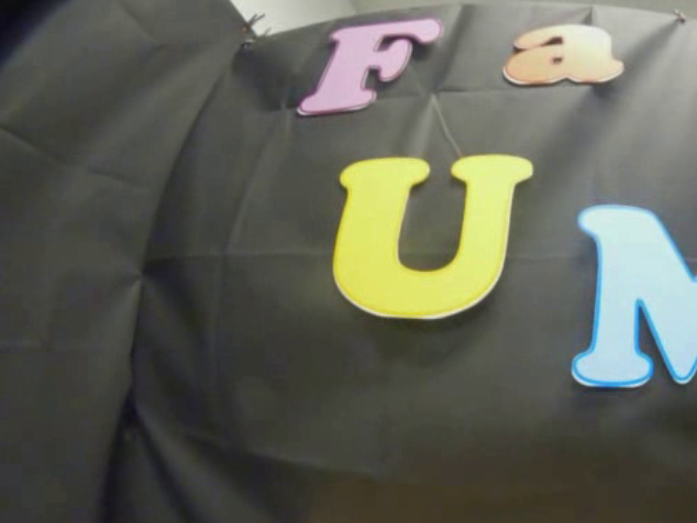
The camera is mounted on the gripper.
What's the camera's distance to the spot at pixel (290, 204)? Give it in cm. 95.4
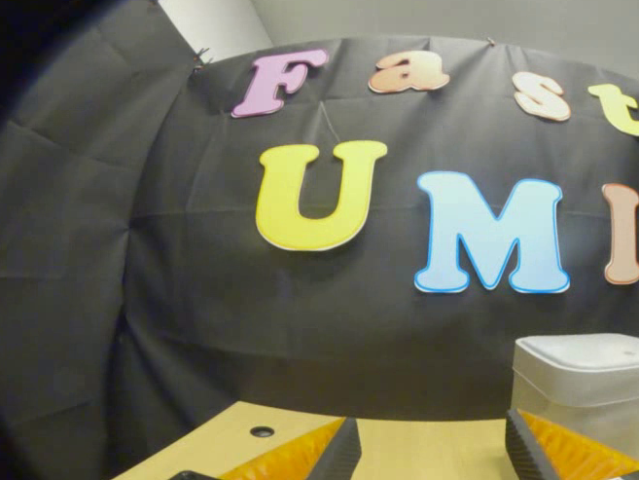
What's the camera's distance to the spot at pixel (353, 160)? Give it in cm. 84.6
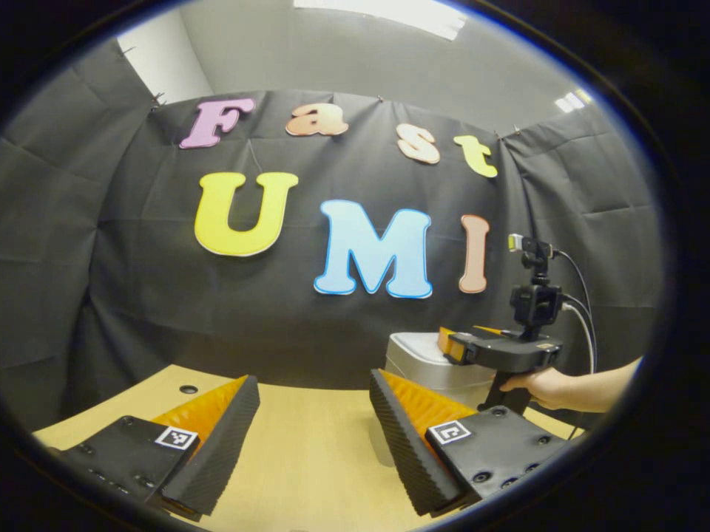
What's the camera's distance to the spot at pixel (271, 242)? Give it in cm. 74.1
